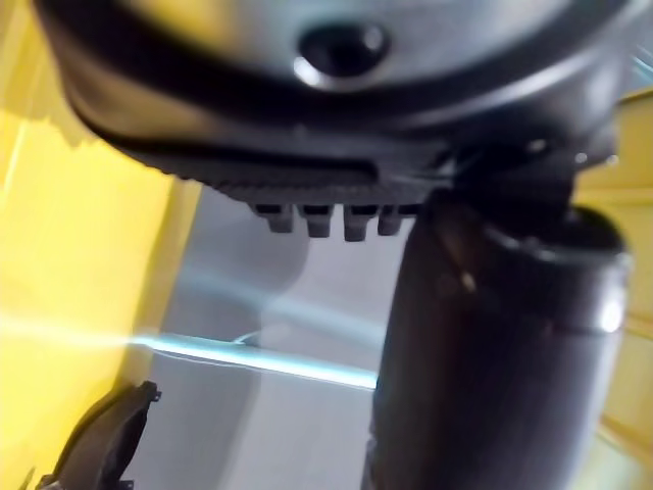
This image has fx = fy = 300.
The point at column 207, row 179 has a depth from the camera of 6.1 centimetres.
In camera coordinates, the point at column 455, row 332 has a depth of 5.4 centimetres.
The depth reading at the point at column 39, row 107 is 14.9 centimetres.
